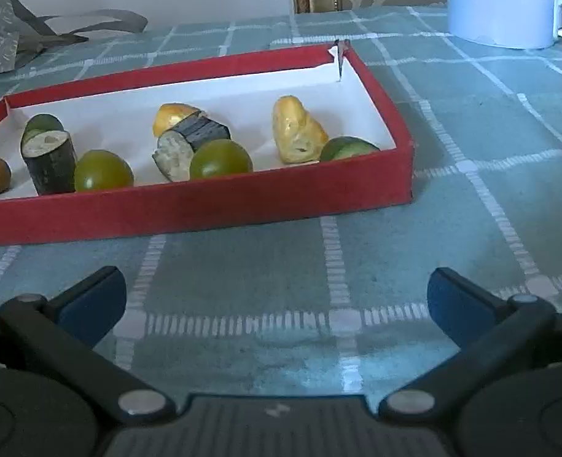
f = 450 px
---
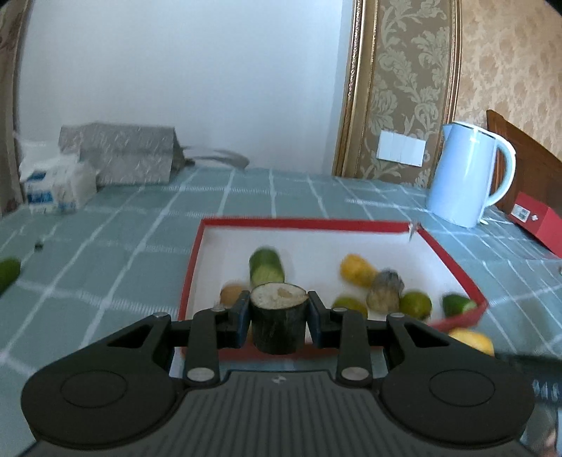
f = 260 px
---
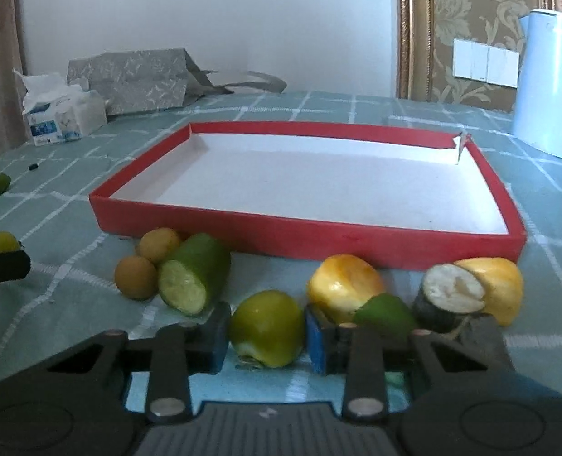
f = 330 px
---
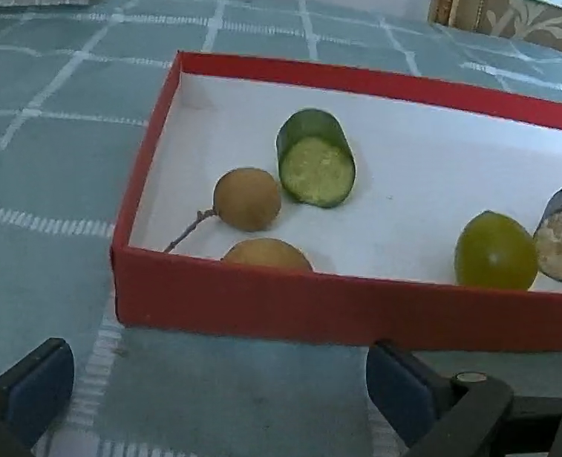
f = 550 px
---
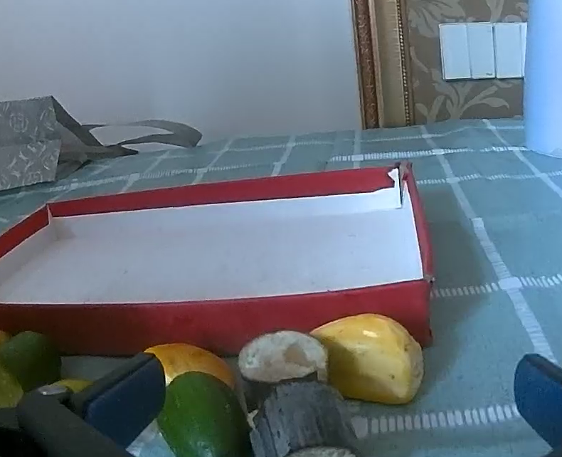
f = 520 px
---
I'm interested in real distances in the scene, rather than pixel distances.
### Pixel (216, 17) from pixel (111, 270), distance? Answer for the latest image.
Around 631 millimetres.

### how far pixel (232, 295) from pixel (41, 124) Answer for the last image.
Roughly 486 millimetres in a straight line.

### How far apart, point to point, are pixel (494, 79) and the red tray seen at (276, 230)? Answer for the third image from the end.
Around 729 millimetres.

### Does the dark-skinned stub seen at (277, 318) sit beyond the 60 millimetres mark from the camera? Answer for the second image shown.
Yes

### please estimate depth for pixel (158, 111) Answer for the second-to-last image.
Close to 249 millimetres.

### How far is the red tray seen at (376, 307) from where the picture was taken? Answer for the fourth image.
Approximately 173 millimetres.

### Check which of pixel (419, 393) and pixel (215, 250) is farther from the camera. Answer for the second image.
The farther one is pixel (215, 250).

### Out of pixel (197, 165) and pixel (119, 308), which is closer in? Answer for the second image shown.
Pixel (119, 308) is closest.

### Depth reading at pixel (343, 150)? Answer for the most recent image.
Somewhere near 632 millimetres.

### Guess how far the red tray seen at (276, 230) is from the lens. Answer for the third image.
It's 202 millimetres away.

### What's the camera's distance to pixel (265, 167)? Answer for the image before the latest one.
Somewhere near 274 millimetres.

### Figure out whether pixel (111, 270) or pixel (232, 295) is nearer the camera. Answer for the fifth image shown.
The closer one is pixel (232, 295).

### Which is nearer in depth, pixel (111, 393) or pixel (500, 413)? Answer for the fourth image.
Pixel (500, 413) is nearer the lens.

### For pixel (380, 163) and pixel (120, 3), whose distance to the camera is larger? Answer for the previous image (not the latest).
Pixel (120, 3) is the more distant one.

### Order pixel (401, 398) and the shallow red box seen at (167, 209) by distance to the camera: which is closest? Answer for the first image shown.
Pixel (401, 398) is closer.

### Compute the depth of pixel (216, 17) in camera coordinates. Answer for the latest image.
Looks like 866 millimetres.

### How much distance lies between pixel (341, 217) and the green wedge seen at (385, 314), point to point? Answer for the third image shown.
Looks like 124 millimetres.

